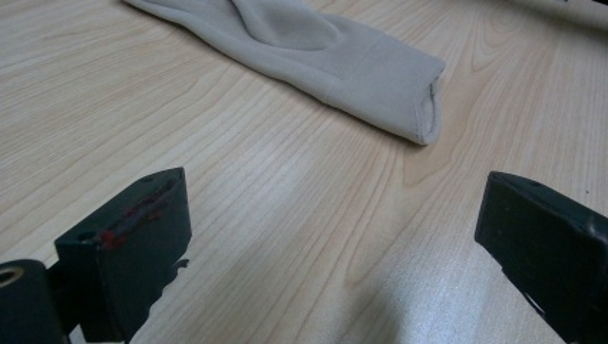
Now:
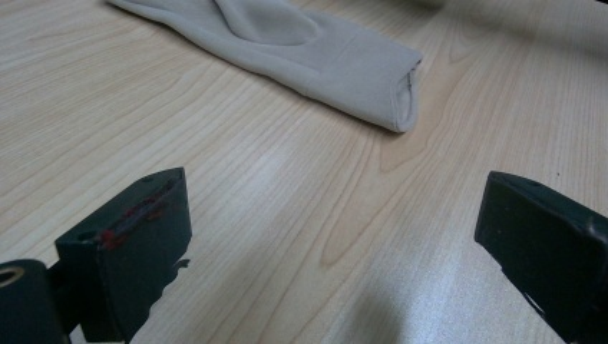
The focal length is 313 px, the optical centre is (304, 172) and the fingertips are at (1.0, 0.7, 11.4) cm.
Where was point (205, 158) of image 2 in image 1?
[224, 167]
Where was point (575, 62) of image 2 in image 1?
[600, 73]
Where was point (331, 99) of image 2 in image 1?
[353, 108]
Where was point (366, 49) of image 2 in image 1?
[388, 56]
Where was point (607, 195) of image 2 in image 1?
out of view
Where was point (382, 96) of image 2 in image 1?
[406, 106]
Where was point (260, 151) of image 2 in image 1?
[280, 161]
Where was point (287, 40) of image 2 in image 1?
[307, 45]
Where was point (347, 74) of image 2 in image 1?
[369, 82]
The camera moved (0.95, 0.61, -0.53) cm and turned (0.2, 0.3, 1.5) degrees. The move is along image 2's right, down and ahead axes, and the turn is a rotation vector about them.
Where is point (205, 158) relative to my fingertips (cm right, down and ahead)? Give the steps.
In image 1: (224, 167)
Lens distortion: small
Without the rotation = (224, 167) rotated by (-0.2, -0.3, -1.5) degrees = (222, 170)
Shift in x = 222 - 205 = 17 px
Pixels from centre = 222 - 304 = -82 px
Depth = (focal length * move right - pixels from centre * move ahead) / shift = (313 * 0.95 - (-82) * (-0.53)) / 17 = (297.35 - 43.46) / 17 = 253.89 / 17 = 14.9 cm
Right of the camera = (x - centre x) * depth / focal length = (205 - 304) * 14.9 / 313 = -4.7 cm
Down from the camera = (y - centre y) * depth / focal length = (158 - 172) * 14.9 / 313 = -0.7 cm
Offset = (right, down, depth) - fingertips = (-4.7, -0.7, 14.9) - (1.0, 0.7, 11.4) = (-5.7, -1.4, 3.5) cm
If I closed now, would that point be between the fingertips? no
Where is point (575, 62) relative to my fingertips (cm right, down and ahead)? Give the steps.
In image 1: (600, 73)
Lens distortion: small
Without the rotation = (600, 73) rotated by (-0.2, -0.3, -1.5) degrees = (594, 67)
Shift in x = 594 - 575 = 19 px
Pixels from centre = 594 - 304 = 290 px
Depth = (focal length * move right - pixels from centre * move ahead) / shift = (313 * 0.95 - 290 * (-0.53)) / 19 = (297.35 - (-153.7)) / 19 = 451.05 / 19 = 23.7 cm
Right of the camera: about 20.8 cm
Down from the camera: about -8.4 cm
Offset = (right, down, depth) - fingertips = (20.8, -8.4, 23.7) - (1.0, 0.7, 11.4) = (19.8, -9.1, 12.3) cm
If I closed now, would that point be between the fingertips? no
